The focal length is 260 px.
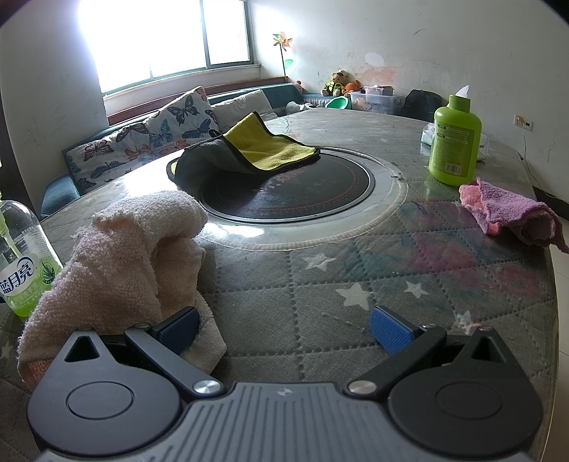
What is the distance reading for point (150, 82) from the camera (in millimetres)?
1886

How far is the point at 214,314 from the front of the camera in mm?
160

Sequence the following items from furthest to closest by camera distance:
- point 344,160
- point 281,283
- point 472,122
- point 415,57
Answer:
1. point 415,57
2. point 344,160
3. point 472,122
4. point 281,283

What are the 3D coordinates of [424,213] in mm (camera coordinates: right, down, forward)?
(140, -33, 236)

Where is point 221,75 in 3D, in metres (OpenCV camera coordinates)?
(-0.669, -1.854, 2.364)

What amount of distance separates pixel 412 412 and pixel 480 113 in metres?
2.249

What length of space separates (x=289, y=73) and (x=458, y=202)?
2.834 meters

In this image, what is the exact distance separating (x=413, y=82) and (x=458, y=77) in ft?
1.317

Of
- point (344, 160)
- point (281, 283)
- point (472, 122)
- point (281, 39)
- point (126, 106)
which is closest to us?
point (281, 283)

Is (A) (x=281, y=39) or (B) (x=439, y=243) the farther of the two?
(A) (x=281, y=39)

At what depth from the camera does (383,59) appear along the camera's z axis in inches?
67.72

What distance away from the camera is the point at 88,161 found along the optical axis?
1191 millimetres

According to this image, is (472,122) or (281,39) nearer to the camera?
(472,122)

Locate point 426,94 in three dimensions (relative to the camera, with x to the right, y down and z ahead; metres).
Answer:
(1.101, -1.177, 1.566)

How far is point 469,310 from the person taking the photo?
0.454 feet

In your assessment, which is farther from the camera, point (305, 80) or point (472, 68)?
point (305, 80)

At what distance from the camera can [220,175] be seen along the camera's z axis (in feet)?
1.145

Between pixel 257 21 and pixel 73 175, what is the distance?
2.592 metres

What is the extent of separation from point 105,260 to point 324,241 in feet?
0.532

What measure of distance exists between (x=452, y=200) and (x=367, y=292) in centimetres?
18.5

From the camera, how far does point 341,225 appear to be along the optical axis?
0.763 feet

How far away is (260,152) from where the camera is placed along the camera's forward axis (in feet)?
1.377

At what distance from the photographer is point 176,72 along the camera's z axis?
2.097m
